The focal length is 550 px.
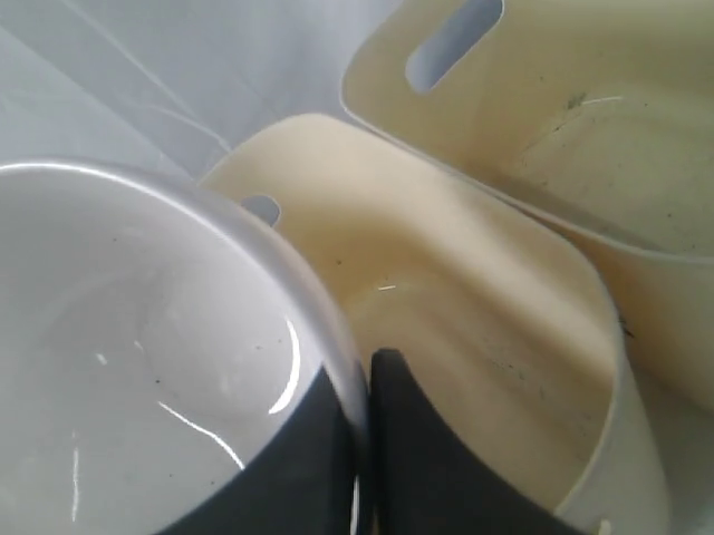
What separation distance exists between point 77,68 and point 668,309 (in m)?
0.421

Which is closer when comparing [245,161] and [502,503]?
[502,503]

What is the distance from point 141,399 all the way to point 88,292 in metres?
0.032

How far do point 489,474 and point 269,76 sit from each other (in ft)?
1.541

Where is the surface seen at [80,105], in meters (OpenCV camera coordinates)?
(-0.214, -0.107, 0.430)

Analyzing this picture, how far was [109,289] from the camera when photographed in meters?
0.140

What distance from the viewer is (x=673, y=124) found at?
33.9 centimetres

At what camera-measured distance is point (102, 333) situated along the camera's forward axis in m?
0.145

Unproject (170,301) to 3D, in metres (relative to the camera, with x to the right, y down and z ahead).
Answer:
(-0.047, 0.015, 0.140)

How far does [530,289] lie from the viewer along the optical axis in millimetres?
210

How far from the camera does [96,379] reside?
0.146 meters

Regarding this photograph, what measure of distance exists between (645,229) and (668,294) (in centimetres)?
16.7

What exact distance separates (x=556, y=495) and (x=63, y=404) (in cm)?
21.3

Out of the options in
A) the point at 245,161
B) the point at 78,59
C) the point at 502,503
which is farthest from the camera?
the point at 78,59

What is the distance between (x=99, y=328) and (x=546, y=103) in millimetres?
328

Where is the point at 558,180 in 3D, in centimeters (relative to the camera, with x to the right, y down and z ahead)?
(13.2, -4.1, 36.1)

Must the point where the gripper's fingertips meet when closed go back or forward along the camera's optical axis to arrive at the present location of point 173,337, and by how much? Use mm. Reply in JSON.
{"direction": "forward", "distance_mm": 24}

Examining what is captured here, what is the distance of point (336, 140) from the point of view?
27.8 cm

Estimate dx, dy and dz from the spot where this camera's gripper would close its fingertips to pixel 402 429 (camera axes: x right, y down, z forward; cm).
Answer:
(0.5, -0.4, -3.6)

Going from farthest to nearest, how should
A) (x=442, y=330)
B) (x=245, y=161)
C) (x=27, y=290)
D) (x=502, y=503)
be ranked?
(x=442, y=330) → (x=245, y=161) → (x=27, y=290) → (x=502, y=503)

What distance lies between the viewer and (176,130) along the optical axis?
0.476 m

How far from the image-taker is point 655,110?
0.352 m

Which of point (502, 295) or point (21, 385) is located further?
point (502, 295)

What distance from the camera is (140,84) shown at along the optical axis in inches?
17.50

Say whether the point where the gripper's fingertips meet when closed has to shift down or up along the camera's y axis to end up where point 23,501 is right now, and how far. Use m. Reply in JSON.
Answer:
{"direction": "down", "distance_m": 0.033}

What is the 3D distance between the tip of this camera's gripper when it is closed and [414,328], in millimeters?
232

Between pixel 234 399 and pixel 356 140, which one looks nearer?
pixel 234 399
